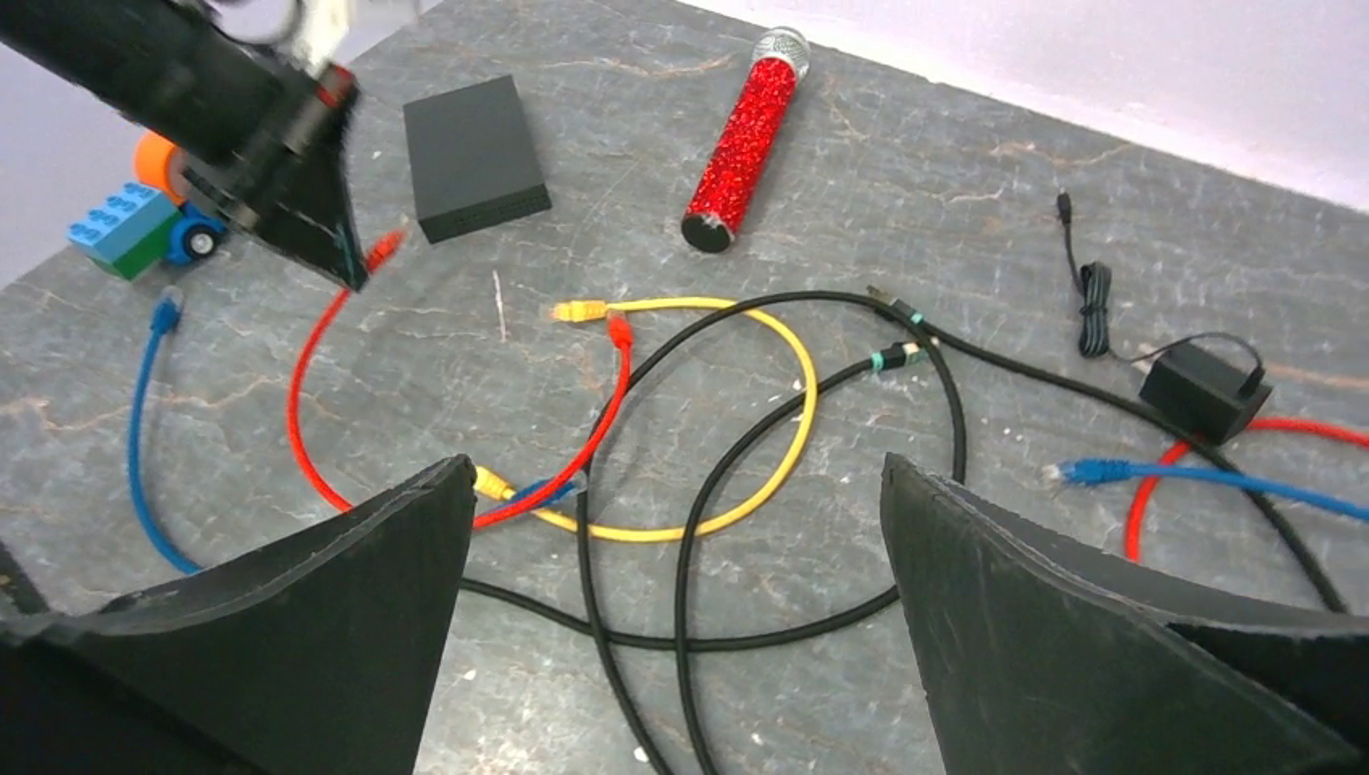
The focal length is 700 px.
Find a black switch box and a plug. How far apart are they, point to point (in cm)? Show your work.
Black switch box: pixel (472, 154), depth ≈ 55.7 cm
Plug: pixel (1200, 391), depth ≈ 36.7 cm
Gap across the image ≈ 48.3 cm
Depth gap = 55.7 − 36.7 = 19.0 cm
Distance = √(gap across the image² + depth gap²) = √(48.3² + 19.0²) = 51.9 cm
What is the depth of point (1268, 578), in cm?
34.6
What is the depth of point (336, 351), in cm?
48.9
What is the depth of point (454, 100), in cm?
60.0
